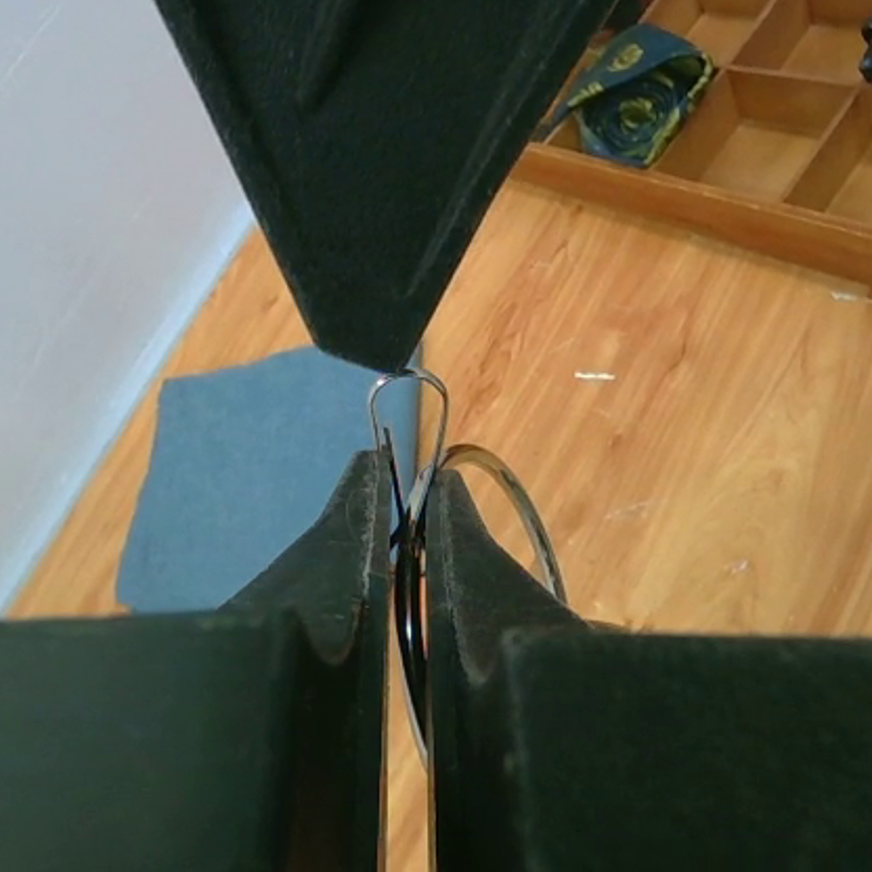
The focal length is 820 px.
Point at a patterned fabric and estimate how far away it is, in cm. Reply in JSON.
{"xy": [638, 95], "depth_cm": 52.3}
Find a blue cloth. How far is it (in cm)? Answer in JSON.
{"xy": [256, 441], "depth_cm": 61.1}
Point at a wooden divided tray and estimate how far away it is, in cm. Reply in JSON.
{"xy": [805, 164], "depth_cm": 43.7}
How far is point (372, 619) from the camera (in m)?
0.077
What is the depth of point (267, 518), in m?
0.569
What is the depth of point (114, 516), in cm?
69.0
